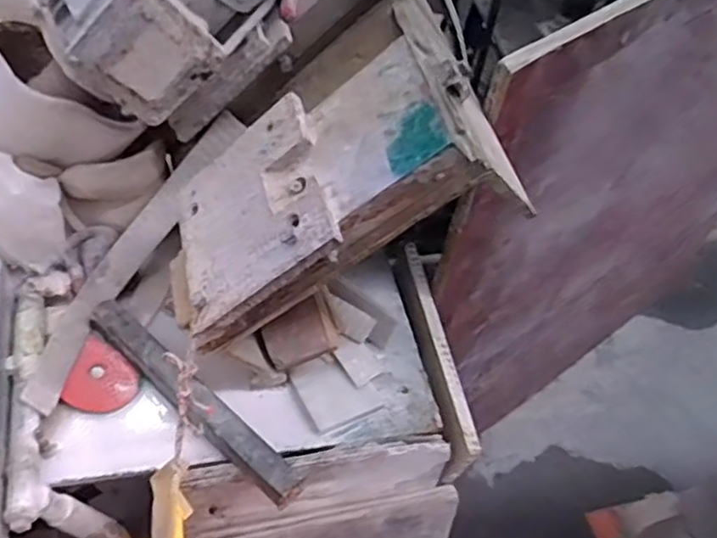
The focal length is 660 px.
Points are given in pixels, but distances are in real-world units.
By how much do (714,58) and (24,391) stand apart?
3.109 ft

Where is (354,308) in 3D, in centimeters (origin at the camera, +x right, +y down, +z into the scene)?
(-0.7, 4.7, 77.1)

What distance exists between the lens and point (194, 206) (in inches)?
24.58

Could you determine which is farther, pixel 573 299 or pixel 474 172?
pixel 573 299

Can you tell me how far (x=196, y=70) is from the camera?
23.21 inches

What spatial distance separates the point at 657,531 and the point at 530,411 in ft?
2.12

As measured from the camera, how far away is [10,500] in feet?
1.78

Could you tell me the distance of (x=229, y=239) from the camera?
0.57 m

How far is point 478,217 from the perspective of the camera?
0.76 m

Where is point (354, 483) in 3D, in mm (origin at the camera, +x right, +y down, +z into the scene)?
(-6, 243, 734)

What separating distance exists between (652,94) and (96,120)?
0.67m

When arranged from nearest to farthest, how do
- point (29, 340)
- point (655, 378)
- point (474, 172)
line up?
1. point (474, 172)
2. point (29, 340)
3. point (655, 378)

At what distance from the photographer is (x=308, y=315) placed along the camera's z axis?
67.0 centimetres

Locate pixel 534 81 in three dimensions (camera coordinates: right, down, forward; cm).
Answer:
(15.5, -16.7, 64.9)

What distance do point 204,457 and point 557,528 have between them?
1033mm

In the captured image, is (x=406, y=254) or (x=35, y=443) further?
(x=406, y=254)

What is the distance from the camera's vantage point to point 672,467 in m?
1.65

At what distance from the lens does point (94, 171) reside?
69.7cm

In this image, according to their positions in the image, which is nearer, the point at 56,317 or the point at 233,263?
the point at 233,263

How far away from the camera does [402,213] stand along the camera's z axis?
1.744 feet

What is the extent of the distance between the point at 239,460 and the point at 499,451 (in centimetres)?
109.5

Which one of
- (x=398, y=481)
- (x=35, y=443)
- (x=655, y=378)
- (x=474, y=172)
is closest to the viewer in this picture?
(x=474, y=172)

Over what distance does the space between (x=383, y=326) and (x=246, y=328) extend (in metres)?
0.23
